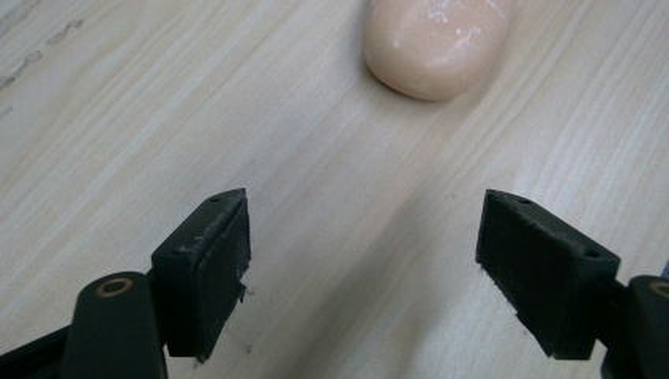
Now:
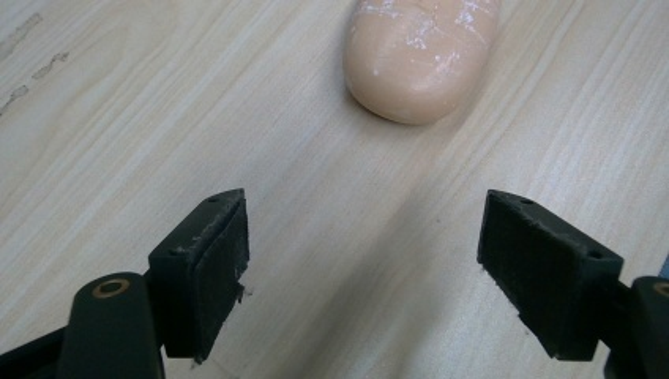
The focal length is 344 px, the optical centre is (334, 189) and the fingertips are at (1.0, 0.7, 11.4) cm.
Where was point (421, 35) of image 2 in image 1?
[443, 9]
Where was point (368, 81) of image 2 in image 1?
[388, 53]
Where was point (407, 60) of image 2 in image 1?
[428, 33]
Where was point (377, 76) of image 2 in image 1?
[398, 48]
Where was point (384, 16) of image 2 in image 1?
out of view
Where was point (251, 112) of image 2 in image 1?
[267, 85]
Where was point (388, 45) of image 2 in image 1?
[410, 17]
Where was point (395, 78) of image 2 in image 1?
[415, 50]
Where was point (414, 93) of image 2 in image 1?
[434, 67]
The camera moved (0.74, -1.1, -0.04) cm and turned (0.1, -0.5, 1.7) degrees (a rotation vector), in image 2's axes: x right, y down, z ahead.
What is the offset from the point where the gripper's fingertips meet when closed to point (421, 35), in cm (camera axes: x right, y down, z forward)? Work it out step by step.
Match in image 1: (443, 9)
Lens distortion: small
With the camera's turn undone = (443, 9) rotated by (-0.1, 0.5, -1.7) degrees = (441, 6)
Parallax in y = 6 - 35 = -29 px
Pixels from centre = 6 - 189 = -183 px
Depth = (focal length × move down - pixels from centre × move ahead) / parallax = (344 × (-1.1) - (-183) × (-0.04)) / (-29) = (-378.4 - 7.32) / (-29) = -385.72 / (-29) = 13.3 cm
Right of the camera = (x - centre x) × depth / focal length = (421 - 334) × 13.3 / 344 = 3.4 cm
Down from the camera = (y - centre y) × depth / focal length = (35 - 189) × 13.3 / 344 = -6.0 cm
From the fingertips = (right, down, depth) - fingertips = (3.4, -6.0, 13.3) - (1.0, 0.7, 11.4) = (2.4, -6.7, 1.9) cm
Between the fingers? no
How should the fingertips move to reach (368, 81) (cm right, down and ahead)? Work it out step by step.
Match in image 1: (388, 53)
Lens distortion: small
With the camera's turn undone = (388, 53) rotated by (-0.1, 0.5, -1.7) degrees = (387, 52)
Parallax in y = 52 - 81 = -29 px
Pixels from centre = 52 - 189 = -137 px
Depth = (focal length × move down - pixels from centre × move ahead) / parallax = (344 × (-1.1) - (-137) × (-0.04)) / (-29) = (-378.4 - 5.48) / (-29) = -383.88 / (-29) = 13.2 cm
Right of the camera = (x - centre x) × depth / focal length = (368 - 334) × 13.2 / 344 = 1.3 cm
Down from the camera = (y - centre y) × depth / focal length = (81 - 189) × 13.2 / 344 = -4.1 cm
From the fingertips = (right, down, depth) - fingertips = (1.3, -4.1, 13.2) - (1.0, 0.7, 11.4) = (0.3, -4.8, 1.8) cm
Between the fingers? no
